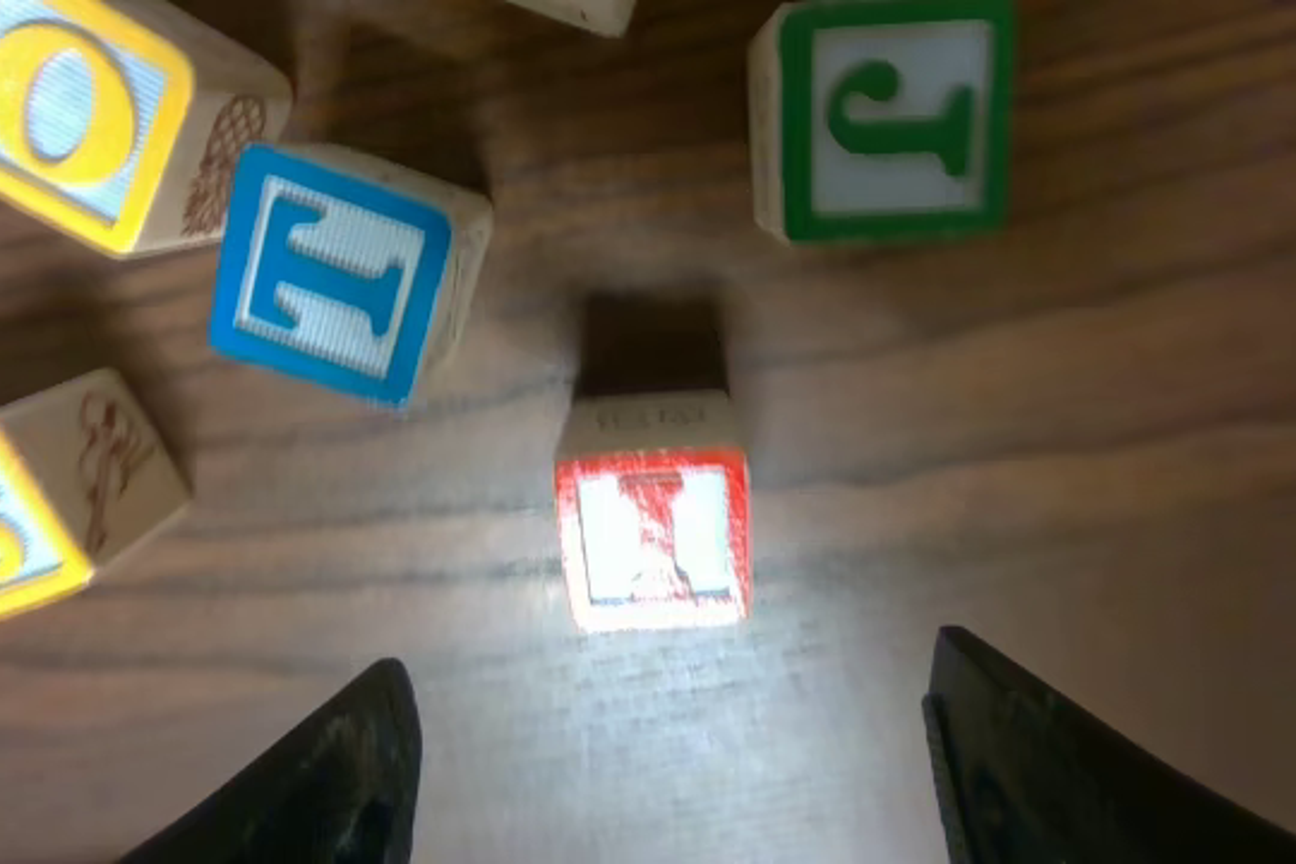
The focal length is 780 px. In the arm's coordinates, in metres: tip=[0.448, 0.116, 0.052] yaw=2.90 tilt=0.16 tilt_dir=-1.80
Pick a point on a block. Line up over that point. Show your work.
Block: pixel (42, 488)
Where the gripper would land: (650, 595)
Offset right in the image ≈ -0.094 m
Offset up in the image ≈ 0.018 m
Image right, in the arm's axes = (cos(yaw), sin(yaw)) = (cos(2.90), sin(2.90)) = (-0.971, 0.239)
Image up, in the arm's axes = (-sin(yaw), cos(yaw)) = (-0.239, -0.971)
Move = offset right * image right + offset up * image up = -0.094 * (-0.971, 0.239) + 0.018 * (-0.239, -0.971) = (0.087, -0.040) m
New position = tip + move = (0.448, 0.116) + (0.087, -0.040) = (0.535, 0.076) m
Distance to move = sqrt(0.087^2 + (-0.040)^2) = 0.096 m
Lined up already (within 0.02 m)? 0.096 >= 0.02, so no
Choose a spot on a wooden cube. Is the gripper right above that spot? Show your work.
Wooden cube: pixel (649, 454)
Where the gripper would land: (650, 595)
Offset right in the image ≈ 0.000 m
Offset up in the image ≈ 0.024 m
Image right, in the arm's axes = (cos(yaw), sin(yaw)) = (cos(2.90), sin(2.90)) = (-0.971, 0.239)
Image up, in the arm's axes = (-sin(yaw), cos(yaw)) = (-0.239, -0.971)
Move = offset right * image right + offset up * image up = 0.000 * (-0.971, 0.239) + 0.024 * (-0.239, -0.971) = (-0.006, -0.023) m
New position = tip + move = (0.448, 0.116) + (-0.006, -0.023) = (0.442, 0.093) m
Distance to move = sqrt((-0.006)^2 + (-0.023)^2) = 0.024 m
Lined up (within 0.02 m)? 0.024 >= 0.02, so no
